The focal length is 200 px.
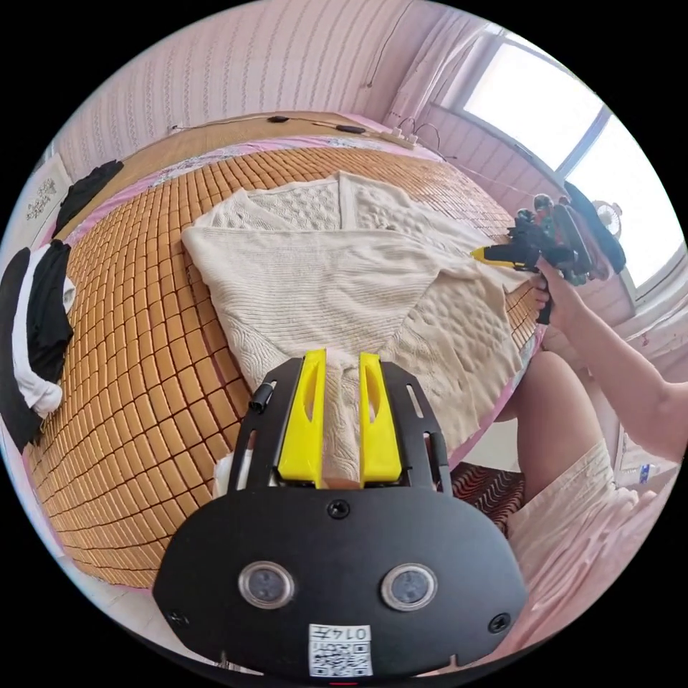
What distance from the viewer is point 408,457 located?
0.214 feet

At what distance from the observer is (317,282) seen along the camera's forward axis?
24.4 centimetres

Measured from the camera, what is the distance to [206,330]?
0.196 m

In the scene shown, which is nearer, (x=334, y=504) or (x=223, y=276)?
(x=334, y=504)

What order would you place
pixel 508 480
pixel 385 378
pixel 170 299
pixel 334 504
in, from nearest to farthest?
pixel 334 504, pixel 385 378, pixel 170 299, pixel 508 480

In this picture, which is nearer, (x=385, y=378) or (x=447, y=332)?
(x=385, y=378)

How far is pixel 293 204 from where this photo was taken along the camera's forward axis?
0.297 m

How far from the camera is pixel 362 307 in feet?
0.793

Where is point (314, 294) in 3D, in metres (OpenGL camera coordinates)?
(-0.040, 0.068, -0.235)

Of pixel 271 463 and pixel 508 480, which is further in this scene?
pixel 508 480

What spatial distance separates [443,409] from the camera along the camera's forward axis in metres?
0.215

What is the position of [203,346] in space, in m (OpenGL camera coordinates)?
(-0.159, 0.006, -0.189)

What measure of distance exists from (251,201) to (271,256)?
6.20 inches

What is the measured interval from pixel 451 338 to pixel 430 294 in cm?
7.3

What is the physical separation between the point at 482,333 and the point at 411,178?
1.780 feet

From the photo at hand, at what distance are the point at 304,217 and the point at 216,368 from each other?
27.4 cm

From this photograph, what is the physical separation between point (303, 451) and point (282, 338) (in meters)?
0.157

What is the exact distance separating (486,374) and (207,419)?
13.99 inches

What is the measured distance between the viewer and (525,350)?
32.9cm

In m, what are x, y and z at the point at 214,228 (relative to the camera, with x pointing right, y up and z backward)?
(-0.201, 0.185, -0.231)

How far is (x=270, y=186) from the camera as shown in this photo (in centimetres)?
31.0

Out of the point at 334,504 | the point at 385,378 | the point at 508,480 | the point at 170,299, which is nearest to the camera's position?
the point at 334,504

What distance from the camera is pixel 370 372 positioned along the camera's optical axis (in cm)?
10.6
